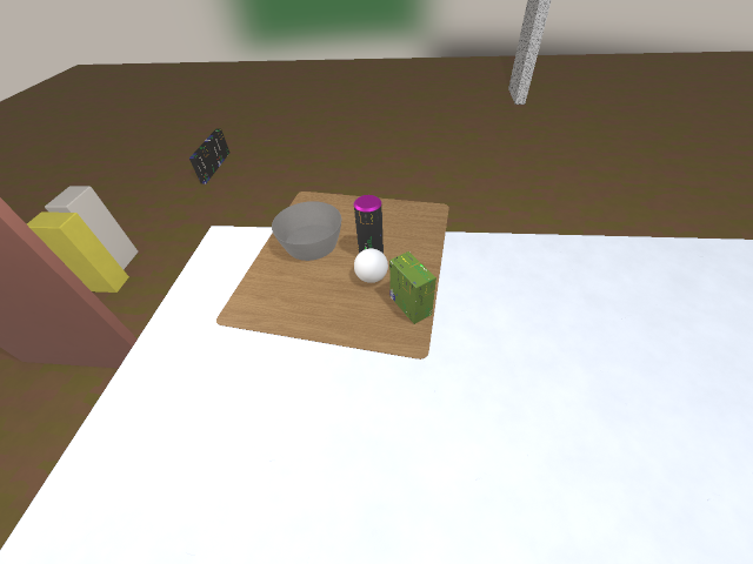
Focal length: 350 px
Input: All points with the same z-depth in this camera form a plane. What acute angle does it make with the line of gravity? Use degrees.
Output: 47 deg
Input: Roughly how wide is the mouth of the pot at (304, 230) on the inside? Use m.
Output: 0.146 m
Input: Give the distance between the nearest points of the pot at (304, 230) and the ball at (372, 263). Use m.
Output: 0.072 m
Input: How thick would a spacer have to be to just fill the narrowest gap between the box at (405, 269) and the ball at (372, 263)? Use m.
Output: 0.031 m
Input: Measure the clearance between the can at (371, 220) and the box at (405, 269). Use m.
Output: 0.099 m
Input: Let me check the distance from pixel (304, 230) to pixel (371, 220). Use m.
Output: 0.218 m
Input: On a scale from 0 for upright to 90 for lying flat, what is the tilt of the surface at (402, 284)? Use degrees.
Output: 0 deg
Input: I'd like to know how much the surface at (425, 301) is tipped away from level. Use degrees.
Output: 90 deg
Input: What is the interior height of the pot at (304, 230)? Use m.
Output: 0.054 m
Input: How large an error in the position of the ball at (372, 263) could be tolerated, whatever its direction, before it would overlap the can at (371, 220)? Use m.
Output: 0.011 m
